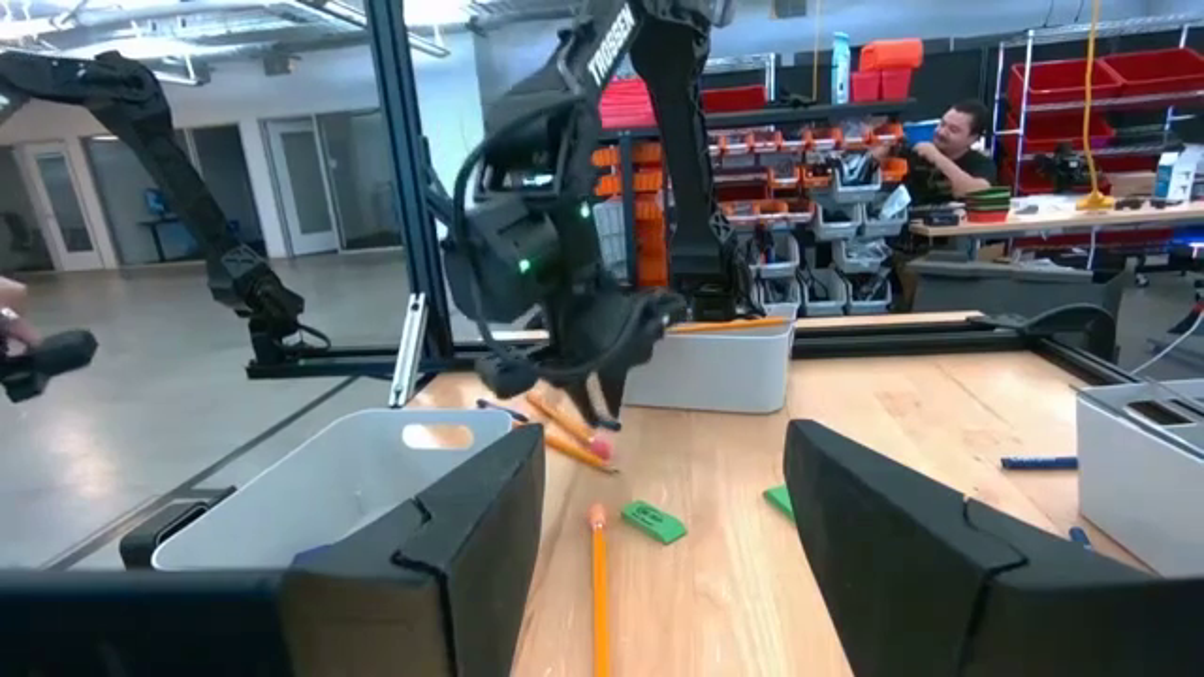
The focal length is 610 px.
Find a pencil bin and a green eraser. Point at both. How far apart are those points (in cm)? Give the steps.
Pencil bin: at (712, 373), depth ≈ 59.5 cm
Green eraser: at (646, 518), depth ≈ 42.9 cm
Difference across the image ≈ 12.0 cm
Depth difference = 59.5 − 42.9 = 16.6 cm
Straight-line distance = √(difference across the image² + depth difference²) = √(12.0² + 16.6²) = 20.5 cm
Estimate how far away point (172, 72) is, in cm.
457.3
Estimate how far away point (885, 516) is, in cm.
7.4
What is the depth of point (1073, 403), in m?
0.555
